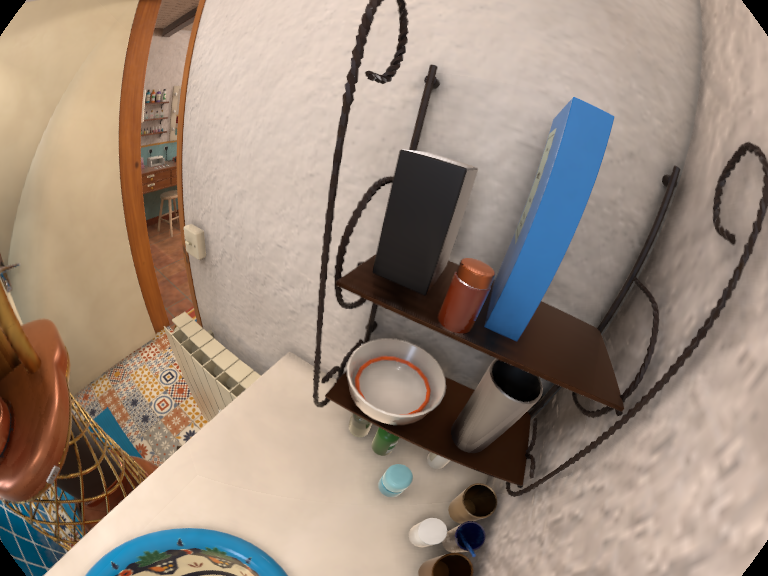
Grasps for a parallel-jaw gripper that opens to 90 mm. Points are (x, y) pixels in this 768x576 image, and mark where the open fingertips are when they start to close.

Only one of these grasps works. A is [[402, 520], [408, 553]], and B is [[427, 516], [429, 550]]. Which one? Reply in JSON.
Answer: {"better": "B", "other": "slips"}

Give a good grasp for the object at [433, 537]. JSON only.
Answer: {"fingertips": [[418, 516], [433, 550]]}

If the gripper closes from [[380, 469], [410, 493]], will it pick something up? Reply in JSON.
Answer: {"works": true}

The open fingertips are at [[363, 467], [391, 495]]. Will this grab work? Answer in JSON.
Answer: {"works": false, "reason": "slips"}

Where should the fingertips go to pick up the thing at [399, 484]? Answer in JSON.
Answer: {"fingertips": [[379, 469], [410, 492]]}

